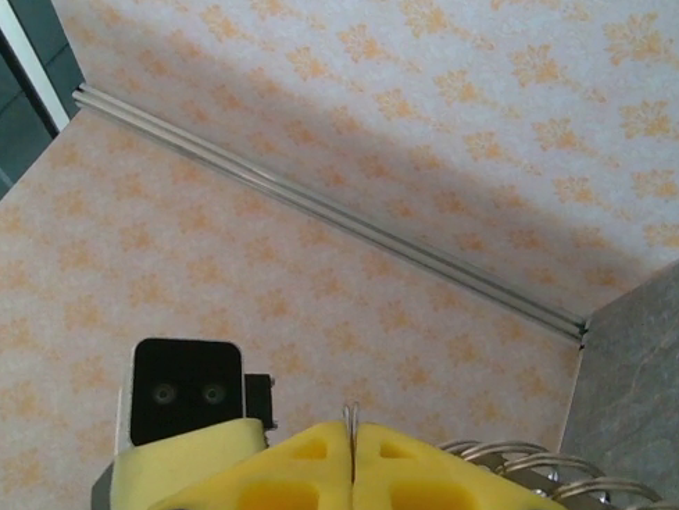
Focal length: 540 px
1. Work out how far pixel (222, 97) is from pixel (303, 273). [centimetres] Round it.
30 cm
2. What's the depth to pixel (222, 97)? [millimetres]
819 mm.
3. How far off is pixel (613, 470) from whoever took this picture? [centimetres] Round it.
The depth is 60 cm.
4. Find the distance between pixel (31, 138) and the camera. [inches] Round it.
124 in.
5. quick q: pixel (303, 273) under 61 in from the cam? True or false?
true
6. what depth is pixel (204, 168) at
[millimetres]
It's roughly 951 mm from the lens.
